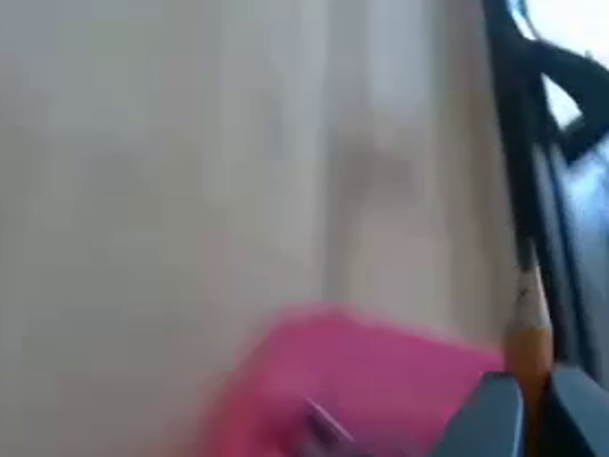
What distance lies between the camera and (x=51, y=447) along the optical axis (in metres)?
0.178

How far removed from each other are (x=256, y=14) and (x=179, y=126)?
0.071 m

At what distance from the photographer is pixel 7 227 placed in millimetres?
200

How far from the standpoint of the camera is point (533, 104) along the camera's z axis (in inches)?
13.53

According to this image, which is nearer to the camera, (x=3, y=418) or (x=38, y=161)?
(x=3, y=418)

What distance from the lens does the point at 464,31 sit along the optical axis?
1.213 ft

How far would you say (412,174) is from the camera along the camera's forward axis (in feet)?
0.958

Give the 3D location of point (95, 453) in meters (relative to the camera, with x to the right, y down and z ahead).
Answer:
(-0.049, 0.054, 0.181)

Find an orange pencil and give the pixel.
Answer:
[526,346]

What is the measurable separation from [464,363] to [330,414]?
0.148 ft

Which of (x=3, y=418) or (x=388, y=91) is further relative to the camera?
(x=388, y=91)

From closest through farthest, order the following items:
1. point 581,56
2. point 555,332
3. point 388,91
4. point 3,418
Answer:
point 3,418, point 555,332, point 388,91, point 581,56

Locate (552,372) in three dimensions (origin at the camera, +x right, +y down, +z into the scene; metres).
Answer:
(0.036, 0.021, 0.097)

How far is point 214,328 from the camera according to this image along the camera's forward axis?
8.42 inches

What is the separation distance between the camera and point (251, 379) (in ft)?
0.666

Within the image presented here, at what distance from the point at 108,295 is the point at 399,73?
173mm

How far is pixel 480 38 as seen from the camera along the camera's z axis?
1.229ft

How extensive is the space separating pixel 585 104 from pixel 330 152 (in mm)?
161
